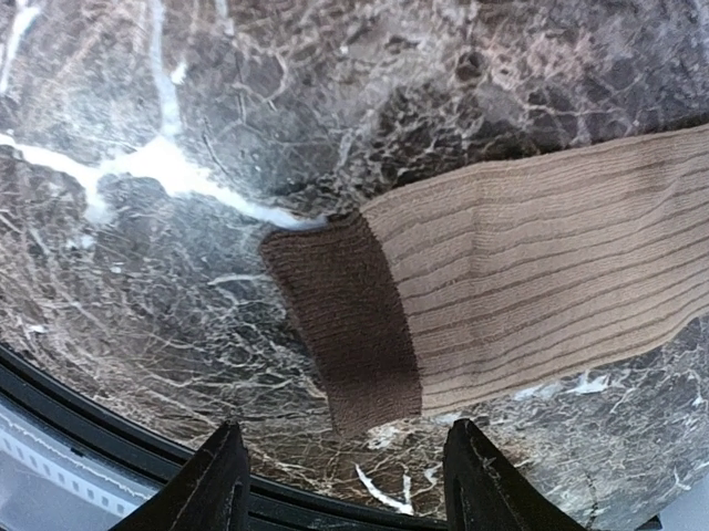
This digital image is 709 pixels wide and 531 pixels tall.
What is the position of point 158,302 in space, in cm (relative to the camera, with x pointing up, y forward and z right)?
(-1.1, 10.5, -5.6)

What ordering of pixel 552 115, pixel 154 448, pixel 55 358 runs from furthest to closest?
pixel 154 448 → pixel 55 358 → pixel 552 115

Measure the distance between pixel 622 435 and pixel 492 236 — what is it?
0.142m

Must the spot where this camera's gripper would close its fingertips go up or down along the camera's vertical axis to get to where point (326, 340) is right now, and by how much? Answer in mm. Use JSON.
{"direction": "up", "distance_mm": 31}

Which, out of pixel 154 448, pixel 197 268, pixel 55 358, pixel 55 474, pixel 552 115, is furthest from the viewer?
pixel 55 474

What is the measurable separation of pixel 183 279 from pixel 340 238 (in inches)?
1.87

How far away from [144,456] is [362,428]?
0.357 ft

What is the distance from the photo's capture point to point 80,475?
0.162 m

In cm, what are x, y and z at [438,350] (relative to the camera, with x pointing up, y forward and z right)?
(-2.4, 10.5, 2.7)

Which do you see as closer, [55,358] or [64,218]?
[64,218]

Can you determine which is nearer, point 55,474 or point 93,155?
point 93,155

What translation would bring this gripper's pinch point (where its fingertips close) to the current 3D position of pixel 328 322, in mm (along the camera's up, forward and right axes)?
(37, 7, -5)

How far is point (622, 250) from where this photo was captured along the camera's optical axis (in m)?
0.089

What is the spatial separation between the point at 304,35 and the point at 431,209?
4.9 cm

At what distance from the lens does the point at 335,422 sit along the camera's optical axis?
12.1 cm

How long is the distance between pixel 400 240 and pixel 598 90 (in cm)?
6.6

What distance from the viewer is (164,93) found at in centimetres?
7.8

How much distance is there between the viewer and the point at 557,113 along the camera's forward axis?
3.06 inches

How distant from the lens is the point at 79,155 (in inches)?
3.32

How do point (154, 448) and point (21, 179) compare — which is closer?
point (21, 179)

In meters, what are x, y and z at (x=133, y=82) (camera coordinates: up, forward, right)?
(0.045, 0.076, -0.052)

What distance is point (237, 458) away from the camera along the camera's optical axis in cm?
8.2

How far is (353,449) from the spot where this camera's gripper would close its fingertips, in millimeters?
45

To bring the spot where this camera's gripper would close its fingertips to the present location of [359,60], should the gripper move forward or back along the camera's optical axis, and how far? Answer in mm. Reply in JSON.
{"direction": "back", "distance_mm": 19}

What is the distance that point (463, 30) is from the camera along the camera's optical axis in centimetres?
7.1

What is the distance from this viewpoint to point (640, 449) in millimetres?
145

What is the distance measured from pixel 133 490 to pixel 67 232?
0.152m
